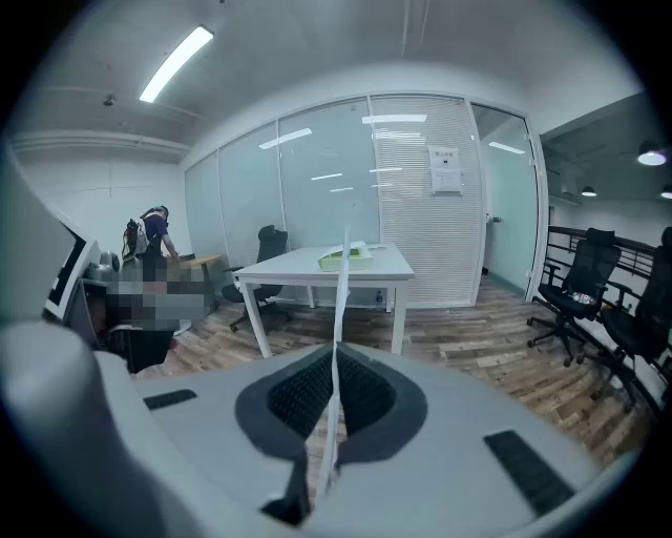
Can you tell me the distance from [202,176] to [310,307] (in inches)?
108.70

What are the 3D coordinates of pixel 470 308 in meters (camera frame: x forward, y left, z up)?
(1.467, -1.571, -0.482)

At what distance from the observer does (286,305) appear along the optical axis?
2044 millimetres

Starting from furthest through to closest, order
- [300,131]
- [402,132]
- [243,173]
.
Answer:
[243,173] > [300,131] > [402,132]

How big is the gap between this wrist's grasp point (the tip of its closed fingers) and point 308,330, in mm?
1536

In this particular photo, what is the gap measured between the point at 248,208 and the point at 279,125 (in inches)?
44.50

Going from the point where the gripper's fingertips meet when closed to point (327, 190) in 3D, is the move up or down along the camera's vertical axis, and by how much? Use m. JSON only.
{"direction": "up", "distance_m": 0.861}

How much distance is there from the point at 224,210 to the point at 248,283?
5.823 feet

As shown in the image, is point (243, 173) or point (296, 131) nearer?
point (296, 131)

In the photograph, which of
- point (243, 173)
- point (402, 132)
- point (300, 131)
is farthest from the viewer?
point (243, 173)

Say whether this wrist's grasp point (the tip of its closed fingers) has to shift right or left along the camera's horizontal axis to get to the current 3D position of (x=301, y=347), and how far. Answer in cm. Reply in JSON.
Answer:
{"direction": "left", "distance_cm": 27.8}

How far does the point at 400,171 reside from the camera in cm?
137.0

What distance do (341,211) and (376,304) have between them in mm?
1095

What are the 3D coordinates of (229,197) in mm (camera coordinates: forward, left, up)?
(1917, 1503, 994)

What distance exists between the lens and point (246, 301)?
0.952 metres

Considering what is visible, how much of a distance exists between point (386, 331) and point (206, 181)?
3283 mm

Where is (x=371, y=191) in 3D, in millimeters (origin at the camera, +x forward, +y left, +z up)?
(1490, -367, 754)

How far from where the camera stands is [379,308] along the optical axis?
1.750 meters

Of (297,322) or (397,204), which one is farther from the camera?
(297,322)

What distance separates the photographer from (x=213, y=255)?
7.112 feet

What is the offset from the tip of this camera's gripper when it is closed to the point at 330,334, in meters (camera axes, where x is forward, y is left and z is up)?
(1.316, 0.035, -0.587)

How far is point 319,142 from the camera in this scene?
4.801ft

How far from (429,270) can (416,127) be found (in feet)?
4.953

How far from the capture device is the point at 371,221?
156.9 centimetres

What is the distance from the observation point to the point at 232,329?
1.474m

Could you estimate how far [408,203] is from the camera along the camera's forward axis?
1.435 metres

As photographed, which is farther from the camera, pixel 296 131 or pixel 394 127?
pixel 296 131
